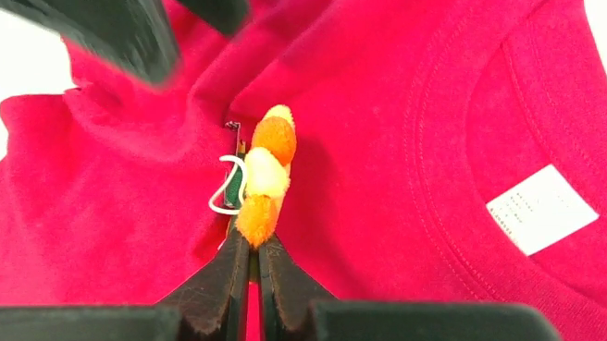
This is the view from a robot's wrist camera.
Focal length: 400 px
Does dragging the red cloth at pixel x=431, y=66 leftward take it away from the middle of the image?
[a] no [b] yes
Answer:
a
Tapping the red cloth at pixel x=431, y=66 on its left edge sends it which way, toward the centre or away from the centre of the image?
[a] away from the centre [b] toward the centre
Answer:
a
